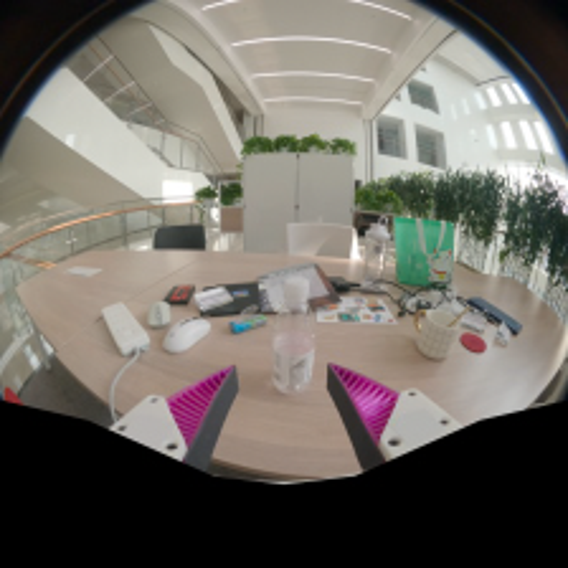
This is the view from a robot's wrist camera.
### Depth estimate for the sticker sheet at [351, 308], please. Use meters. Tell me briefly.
Depth: 0.577 meters.

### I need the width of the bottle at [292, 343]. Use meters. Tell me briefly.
Just about 0.050 meters.

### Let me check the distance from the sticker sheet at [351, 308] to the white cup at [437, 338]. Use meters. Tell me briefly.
Estimated: 0.267 meters.

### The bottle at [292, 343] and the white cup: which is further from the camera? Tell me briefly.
I'd go with the white cup.

